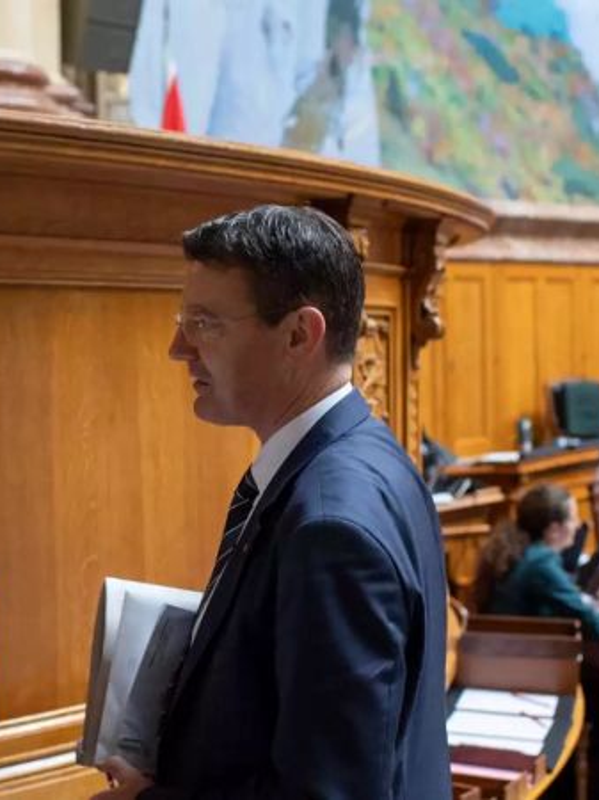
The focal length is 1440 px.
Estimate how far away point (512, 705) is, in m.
4.29
